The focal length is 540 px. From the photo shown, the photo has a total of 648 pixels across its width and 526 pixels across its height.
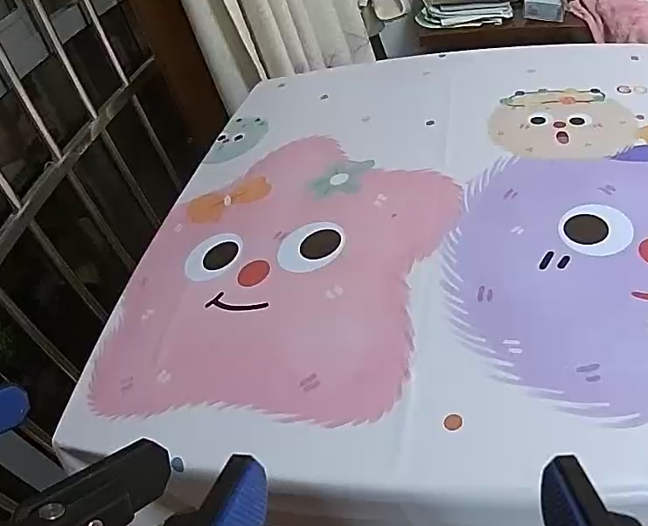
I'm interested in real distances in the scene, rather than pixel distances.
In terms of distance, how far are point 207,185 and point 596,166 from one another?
19.51 inches

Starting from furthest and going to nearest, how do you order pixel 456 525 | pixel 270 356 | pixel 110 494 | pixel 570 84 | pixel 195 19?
1. pixel 195 19
2. pixel 570 84
3. pixel 270 356
4. pixel 456 525
5. pixel 110 494

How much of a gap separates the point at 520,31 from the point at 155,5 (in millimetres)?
964

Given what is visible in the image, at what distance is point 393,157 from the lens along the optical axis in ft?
2.103

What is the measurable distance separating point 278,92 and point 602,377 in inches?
27.79

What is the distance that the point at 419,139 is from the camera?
654mm

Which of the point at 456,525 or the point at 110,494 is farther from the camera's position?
the point at 456,525

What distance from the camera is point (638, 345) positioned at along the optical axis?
37.6 cm

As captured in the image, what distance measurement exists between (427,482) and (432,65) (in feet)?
2.136

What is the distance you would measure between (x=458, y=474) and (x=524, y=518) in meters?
0.061

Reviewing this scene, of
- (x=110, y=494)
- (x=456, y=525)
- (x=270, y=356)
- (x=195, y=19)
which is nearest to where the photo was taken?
(x=110, y=494)

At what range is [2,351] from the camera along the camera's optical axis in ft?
2.412

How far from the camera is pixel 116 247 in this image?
1.013m

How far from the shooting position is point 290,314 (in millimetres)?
511

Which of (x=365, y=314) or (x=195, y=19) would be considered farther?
(x=195, y=19)

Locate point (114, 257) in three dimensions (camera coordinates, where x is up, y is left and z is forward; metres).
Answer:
(0.019, 0.415, 1.007)

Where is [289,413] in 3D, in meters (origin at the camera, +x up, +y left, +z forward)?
(-0.124, 0.030, 0.436)

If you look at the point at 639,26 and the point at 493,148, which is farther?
the point at 639,26

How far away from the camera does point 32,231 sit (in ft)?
2.673

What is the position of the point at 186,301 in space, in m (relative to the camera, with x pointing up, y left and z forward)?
(-0.039, 0.149, 0.569)

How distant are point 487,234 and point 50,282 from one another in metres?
0.720

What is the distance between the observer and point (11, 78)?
77.3 cm

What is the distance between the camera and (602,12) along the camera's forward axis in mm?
1228
